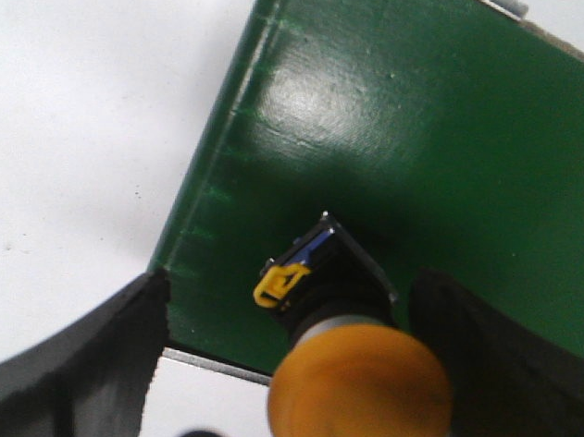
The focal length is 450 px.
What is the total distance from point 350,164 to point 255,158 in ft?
0.11

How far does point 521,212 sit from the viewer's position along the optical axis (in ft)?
0.55

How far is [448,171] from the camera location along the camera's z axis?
16.0 cm

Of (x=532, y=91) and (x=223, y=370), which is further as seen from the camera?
(x=223, y=370)

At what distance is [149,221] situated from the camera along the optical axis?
22.5 cm

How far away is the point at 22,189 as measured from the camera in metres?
0.21

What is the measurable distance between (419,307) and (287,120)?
70mm

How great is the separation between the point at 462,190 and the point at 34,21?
0.617 ft

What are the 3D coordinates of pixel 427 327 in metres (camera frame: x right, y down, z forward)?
(0.034, 0.027, 0.116)

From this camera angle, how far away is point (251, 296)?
0.17 m

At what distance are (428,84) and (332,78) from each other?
32mm

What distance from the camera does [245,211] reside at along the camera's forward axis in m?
0.15

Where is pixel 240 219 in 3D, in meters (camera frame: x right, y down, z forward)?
(-0.018, 0.000, 0.156)

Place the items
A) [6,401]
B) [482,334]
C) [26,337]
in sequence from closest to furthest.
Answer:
[6,401] → [482,334] → [26,337]

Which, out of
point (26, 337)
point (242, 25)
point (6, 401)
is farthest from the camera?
point (26, 337)

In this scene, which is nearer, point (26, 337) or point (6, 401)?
point (6, 401)

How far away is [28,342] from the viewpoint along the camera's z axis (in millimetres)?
238

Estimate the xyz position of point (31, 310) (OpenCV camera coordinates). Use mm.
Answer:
(-132, 46, 233)

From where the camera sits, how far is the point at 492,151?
6.27 inches

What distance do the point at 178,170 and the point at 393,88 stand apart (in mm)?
115

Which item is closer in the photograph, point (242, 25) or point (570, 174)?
point (570, 174)

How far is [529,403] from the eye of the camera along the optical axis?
0.07 m

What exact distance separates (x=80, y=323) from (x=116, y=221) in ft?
0.47
